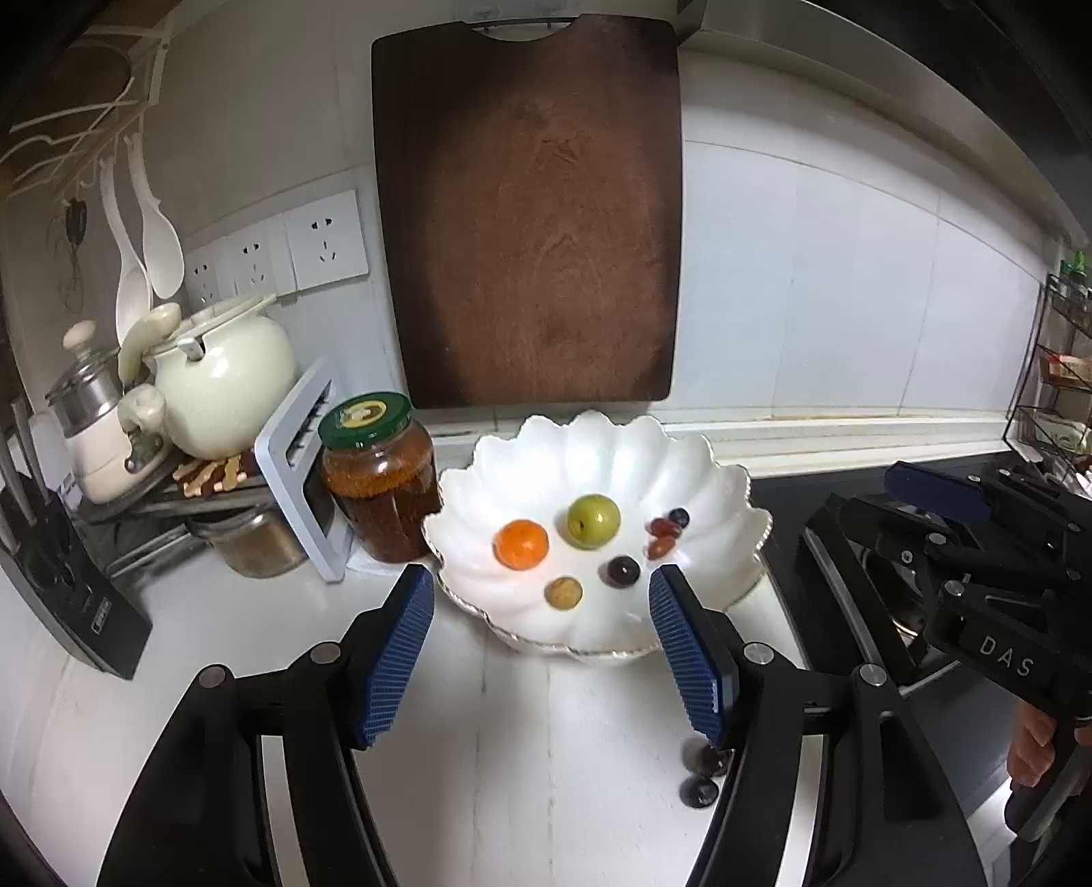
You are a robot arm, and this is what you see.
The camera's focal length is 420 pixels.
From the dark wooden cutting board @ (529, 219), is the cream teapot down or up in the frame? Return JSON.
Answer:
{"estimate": "down"}
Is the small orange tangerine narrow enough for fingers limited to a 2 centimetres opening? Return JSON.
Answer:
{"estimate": false}
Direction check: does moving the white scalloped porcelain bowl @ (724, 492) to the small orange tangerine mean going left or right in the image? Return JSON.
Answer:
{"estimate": "left"}
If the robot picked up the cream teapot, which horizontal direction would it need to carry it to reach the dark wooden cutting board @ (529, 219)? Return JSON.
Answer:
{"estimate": "right"}
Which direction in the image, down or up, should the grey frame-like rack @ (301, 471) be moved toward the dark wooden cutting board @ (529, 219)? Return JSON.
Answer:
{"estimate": "up"}
